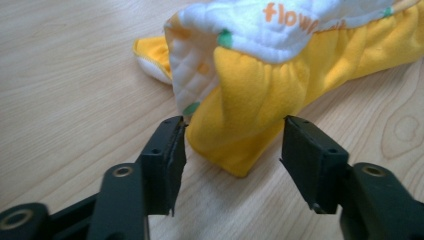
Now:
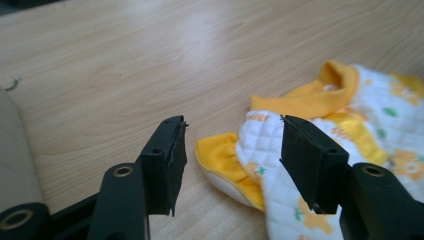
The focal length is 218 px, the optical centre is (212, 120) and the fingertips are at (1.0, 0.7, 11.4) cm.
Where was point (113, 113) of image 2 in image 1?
[53, 56]
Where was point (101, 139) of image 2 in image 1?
[38, 78]
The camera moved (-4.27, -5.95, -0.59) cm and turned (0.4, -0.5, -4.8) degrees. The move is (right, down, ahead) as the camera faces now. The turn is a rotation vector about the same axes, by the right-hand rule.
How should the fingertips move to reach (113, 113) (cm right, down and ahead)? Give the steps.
Same point in image 1: (53, 56)
Lens distortion: small
With the camera's turn undone = (53, 56) rotated by (-0.4, 0.5, 4.8) degrees = (62, 45)
Shift in y = 45 - 113 = -68 px
Pixels from centre = 45 - 120 = -75 px
Depth = (focal length · move down - pixels from centre · move ahead) / shift = (218 · (-5.95) - (-75) · (-0.59)) / (-68) = (-1297.1 - 44.25) / (-68) = -1341.35 / (-68) = 19.7 cm
Right of the camera = (x - centre x) · depth / focal length = (113 - 212) · 19.7 / 218 = -8.9 cm
Down from the camera = (y - centre y) · depth / focal length = (113 - 120) · 19.7 / 218 = -0.6 cm
Offset = (right, down, depth) - fingertips = (-8.9, -0.6, 19.7) - (1.0, 0.7, 11.4) = (-9.9, -1.3, 8.3) cm
Between the fingers? no
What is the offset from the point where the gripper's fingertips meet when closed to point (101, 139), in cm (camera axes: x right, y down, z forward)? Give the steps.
Same point in image 1: (38, 78)
Lens distortion: small
With the camera's turn undone = (38, 78) rotated by (-0.4, 0.5, 4.8) degrees = (45, 66)
Shift in y = 66 - 139 = -73 px
Pixels from centre = 66 - 120 = -54 px
Depth = (focal length · move down - pixels from centre · move ahead) / shift = (218 · (-5.95) - (-54) · (-0.59)) / (-73) = (-1297.1 - 31.86) / (-73) = -1328.96 / (-73) = 18.2 cm
Right of the camera = (x - centre x) · depth / focal length = (101 - 212) · 18.2 / 218 = -9.3 cm
Down from the camera = (y - centre y) · depth / focal length = (139 - 120) · 18.2 / 218 = 1.6 cm
Offset = (right, down, depth) - fingertips = (-9.3, 1.6, 18.2) - (1.0, 0.7, 11.4) = (-10.3, 0.9, 6.8) cm
Between the fingers? no
